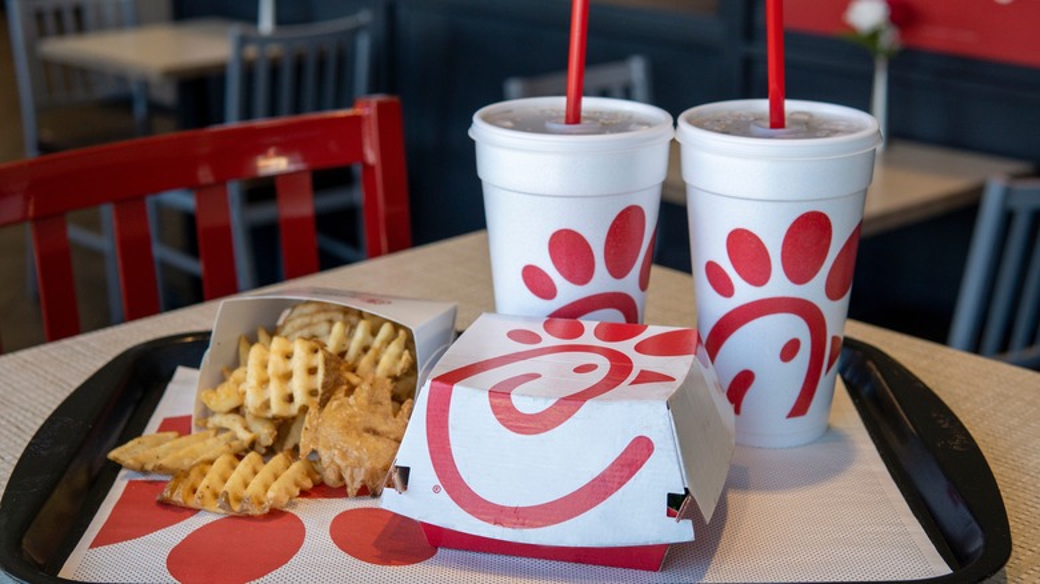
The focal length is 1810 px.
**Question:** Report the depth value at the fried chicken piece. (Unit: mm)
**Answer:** Roughly 837 millimeters from the viewpoint.

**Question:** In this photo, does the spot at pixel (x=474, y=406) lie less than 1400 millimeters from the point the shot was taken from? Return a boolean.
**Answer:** True

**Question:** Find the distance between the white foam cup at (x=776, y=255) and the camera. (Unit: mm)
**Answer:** I'd estimate 846 millimeters.

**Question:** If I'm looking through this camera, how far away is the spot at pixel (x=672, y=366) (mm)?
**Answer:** Depth: 790 millimeters.

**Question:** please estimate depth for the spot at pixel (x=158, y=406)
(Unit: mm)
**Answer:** Roughly 971 millimeters.

